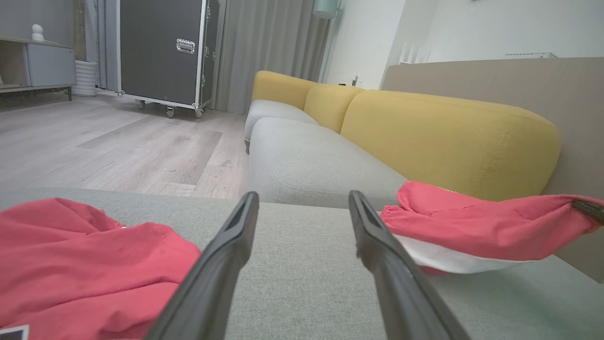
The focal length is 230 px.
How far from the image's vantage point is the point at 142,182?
3.495 ft

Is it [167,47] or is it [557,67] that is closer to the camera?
[557,67]

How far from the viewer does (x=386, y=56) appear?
1.753 metres

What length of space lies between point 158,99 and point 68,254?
2.451 metres

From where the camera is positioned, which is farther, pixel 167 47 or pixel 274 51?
pixel 274 51

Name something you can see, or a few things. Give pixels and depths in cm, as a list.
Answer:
- grey curtain [269, 52]: 316.0 cm
- dark wheeled case [161, 52]: 201.7 cm

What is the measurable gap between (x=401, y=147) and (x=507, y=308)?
0.808 m

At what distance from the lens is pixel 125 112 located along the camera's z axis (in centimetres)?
210.0

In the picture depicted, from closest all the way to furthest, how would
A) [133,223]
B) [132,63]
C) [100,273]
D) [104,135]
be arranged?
[100,273] → [133,223] → [104,135] → [132,63]

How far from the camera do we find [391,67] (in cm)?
171.9

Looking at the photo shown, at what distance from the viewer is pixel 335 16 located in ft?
9.312

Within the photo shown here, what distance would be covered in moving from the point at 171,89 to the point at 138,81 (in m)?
0.285

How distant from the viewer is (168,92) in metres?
2.155

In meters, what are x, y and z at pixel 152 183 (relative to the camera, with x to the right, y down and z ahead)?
(-0.701, 0.016, 1.068)

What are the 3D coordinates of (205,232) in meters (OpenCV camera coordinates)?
(-0.121, 0.064, 0.287)

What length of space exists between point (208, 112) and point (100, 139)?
167.6cm

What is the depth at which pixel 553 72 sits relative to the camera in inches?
29.69

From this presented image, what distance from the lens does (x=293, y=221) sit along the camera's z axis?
1.177ft
